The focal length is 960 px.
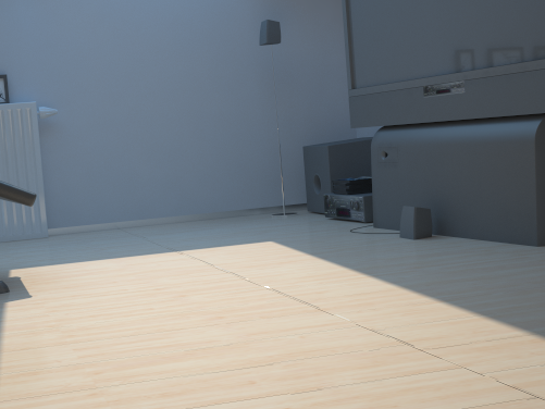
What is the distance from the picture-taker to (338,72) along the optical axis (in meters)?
6.25

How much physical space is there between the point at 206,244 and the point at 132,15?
1.87 meters

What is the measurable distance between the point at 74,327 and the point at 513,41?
2.09 metres

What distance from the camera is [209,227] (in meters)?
5.45

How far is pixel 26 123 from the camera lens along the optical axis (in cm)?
550

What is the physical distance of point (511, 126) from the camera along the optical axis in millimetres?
3824

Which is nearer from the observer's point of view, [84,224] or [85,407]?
[85,407]

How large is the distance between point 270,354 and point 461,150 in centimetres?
212

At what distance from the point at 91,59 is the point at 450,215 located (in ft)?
8.43

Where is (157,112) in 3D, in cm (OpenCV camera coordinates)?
(-71, -56, 588)

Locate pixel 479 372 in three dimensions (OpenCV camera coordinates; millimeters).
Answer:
(403, 330, 1939)

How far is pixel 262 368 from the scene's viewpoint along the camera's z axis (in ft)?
6.83

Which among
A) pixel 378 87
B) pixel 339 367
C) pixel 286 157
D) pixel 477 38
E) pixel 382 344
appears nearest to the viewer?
pixel 339 367

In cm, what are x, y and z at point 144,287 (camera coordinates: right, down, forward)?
(-45, 29, 336)

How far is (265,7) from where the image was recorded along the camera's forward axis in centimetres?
607

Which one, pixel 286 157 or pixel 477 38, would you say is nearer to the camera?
pixel 477 38

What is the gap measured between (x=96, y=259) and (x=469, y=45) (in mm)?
1856

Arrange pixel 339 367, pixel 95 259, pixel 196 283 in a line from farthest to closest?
pixel 95 259, pixel 196 283, pixel 339 367

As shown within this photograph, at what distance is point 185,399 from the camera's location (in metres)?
1.87

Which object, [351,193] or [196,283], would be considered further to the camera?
[351,193]

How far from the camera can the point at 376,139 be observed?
4.74 metres

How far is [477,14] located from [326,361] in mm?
2292

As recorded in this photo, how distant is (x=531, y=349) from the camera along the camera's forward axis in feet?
6.90
